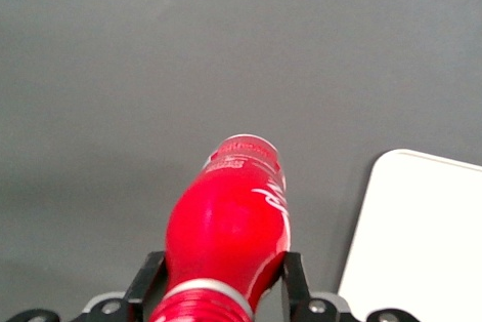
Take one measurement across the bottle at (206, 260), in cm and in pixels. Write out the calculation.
Physical size ≈ 3.9 cm
Endpoints: (166, 251), (276, 276)
Size in the image = √((276 - 166)² + (276 - 251)²) = 113 px
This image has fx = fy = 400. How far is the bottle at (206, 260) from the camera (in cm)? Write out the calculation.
Distance from the camera = focal length × physical size / size in the image = 400 × 3.9 / 113 = 13.8 cm
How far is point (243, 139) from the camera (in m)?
0.24
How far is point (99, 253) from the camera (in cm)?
52.0
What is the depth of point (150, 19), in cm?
48.3
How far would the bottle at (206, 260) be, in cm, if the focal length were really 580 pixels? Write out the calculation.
Distance from the camera = focal length × physical size / size in the image = 580 × 3.9 / 113 = 20.0 cm
